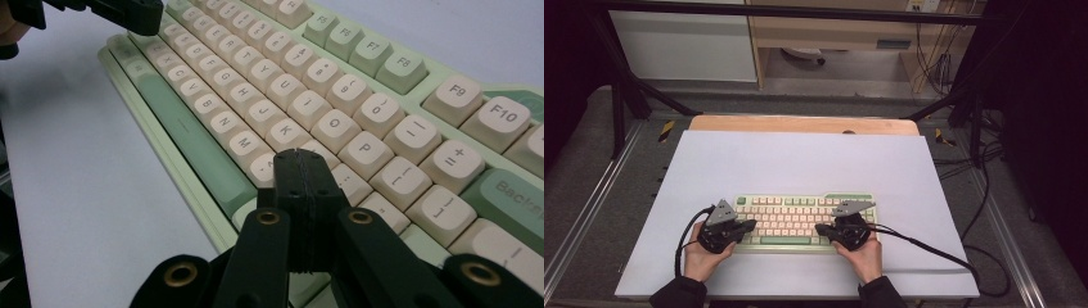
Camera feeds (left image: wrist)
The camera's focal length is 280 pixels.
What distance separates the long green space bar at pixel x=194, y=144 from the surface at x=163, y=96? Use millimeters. approximately 47mm
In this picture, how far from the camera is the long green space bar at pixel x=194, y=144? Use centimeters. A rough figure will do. approximately 15cm
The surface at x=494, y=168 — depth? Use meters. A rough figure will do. approximately 0.10m
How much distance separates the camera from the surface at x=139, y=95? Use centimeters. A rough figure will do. approximately 18cm
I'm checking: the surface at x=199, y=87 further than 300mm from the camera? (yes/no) no
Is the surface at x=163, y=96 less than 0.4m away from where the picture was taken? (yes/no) yes
